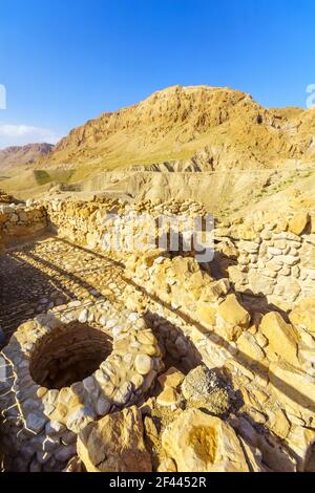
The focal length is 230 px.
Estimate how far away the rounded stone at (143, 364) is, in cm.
268.3
